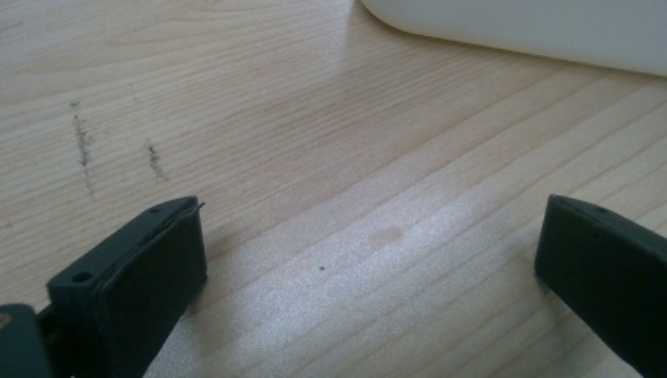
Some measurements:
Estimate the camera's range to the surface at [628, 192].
~4.2 in.
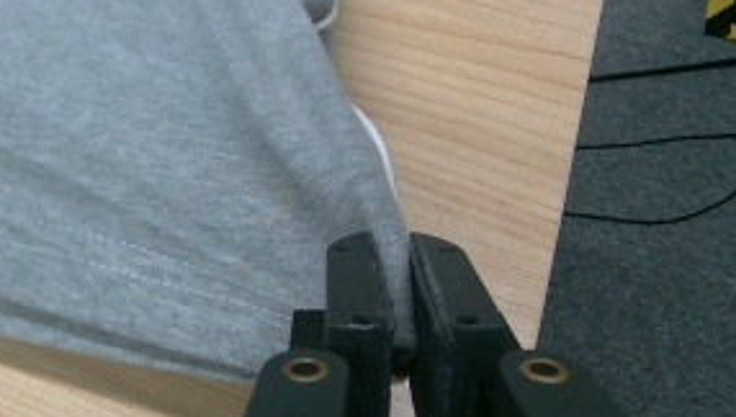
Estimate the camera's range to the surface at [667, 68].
~43.3 in.
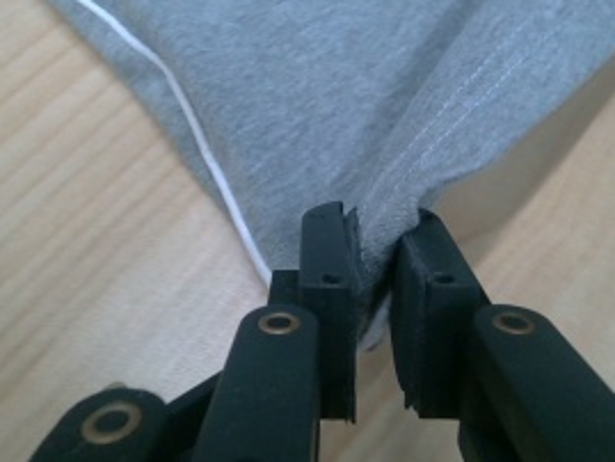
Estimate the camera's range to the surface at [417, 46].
~5.6 in.
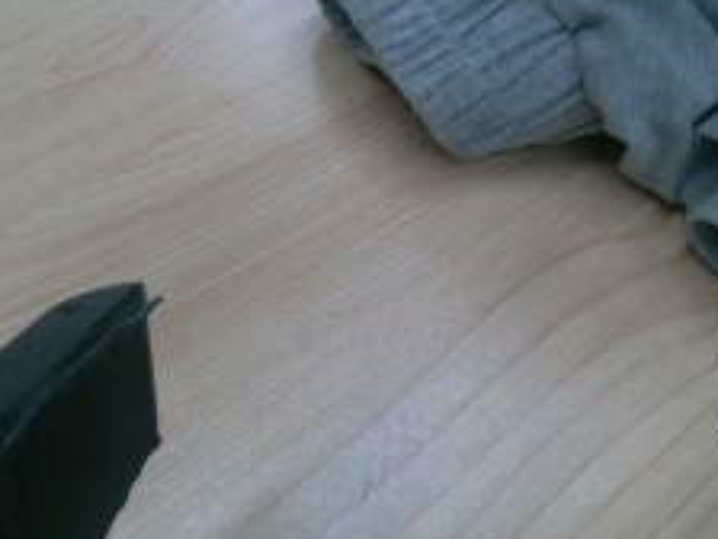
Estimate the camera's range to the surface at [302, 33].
~8.9 in.
